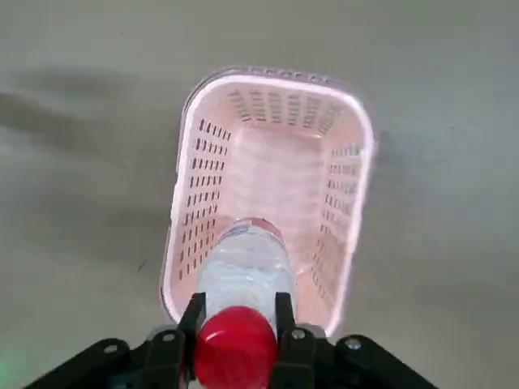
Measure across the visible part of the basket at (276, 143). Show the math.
True size: about 19.2 cm
Edge pixels: (174, 189), (361, 212)
Size in the image = sqrt((361 - 174)^2 + (212 - 189)^2) = 188 px
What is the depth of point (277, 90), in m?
0.319
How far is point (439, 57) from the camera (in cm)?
45.2
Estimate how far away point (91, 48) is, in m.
0.491
